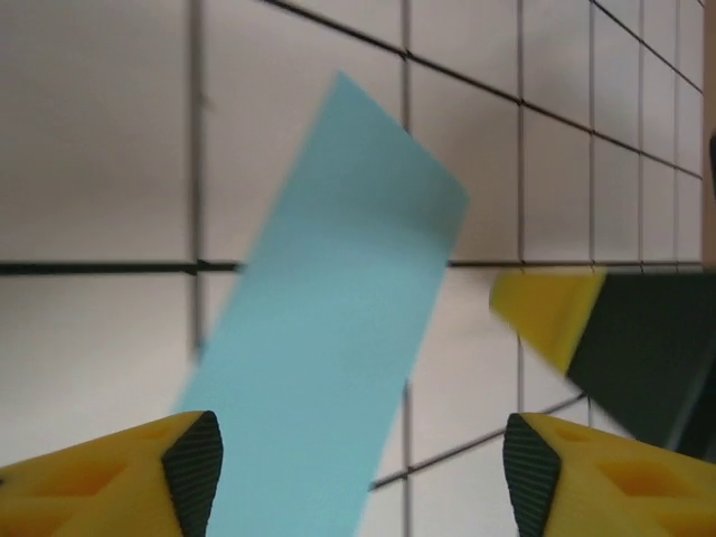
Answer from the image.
gripper lateral delta to the paper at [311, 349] - Left 2.0 cm.
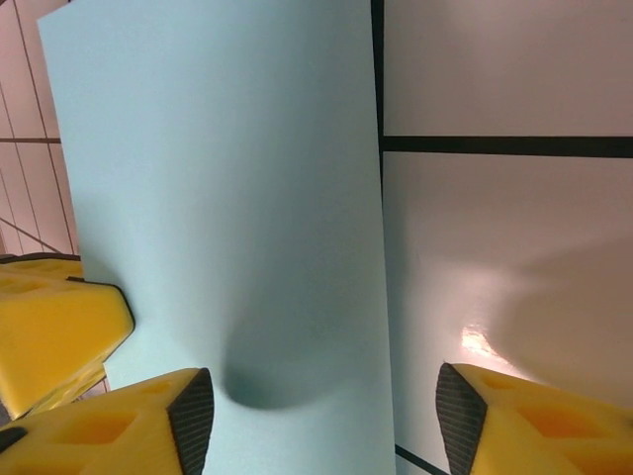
gripper lateral delta to the light-blue paper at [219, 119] - Left 2.5 cm.
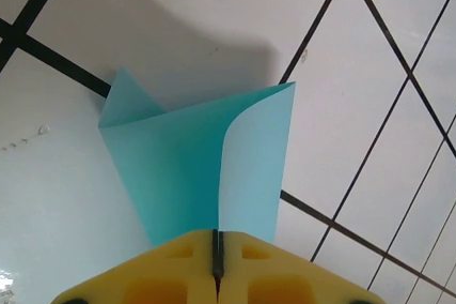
gripper lateral delta to the paper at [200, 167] - Left 0.5 cm.
